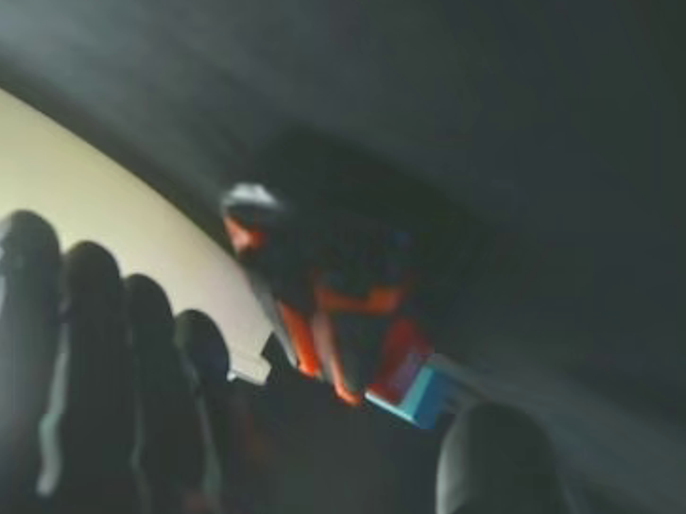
**distance camera the point at (4, 106)
Options: 17.8 cm | 12.6 cm**
17.8 cm

**In this picture, how far from the camera is the point at (363, 222)?
Options: 2.6 cm | 4.6 cm | 8.1 cm**
8.1 cm

**Roughly how far is the point at (68, 205) from the point at (171, 214) in the actual scene?
Options: 4.0 cm | 2.1 cm**
4.0 cm

**Find the distance between the point at (68, 205) and the camera.
Options: 31.0 cm | 17.9 cm**
17.9 cm

**At what distance from the camera does the point at (85, 216) appear?
Options: 27.8 cm | 18.3 cm**
18.3 cm

**What's the z-distance of the point at (154, 254) from the camera?
Options: 97.6 cm | 20.2 cm | 44.4 cm | 214.5 cm**
20.2 cm

**Is the camera more than 53 cm away from the point at (171, 214)?
Options: No | Yes**
No

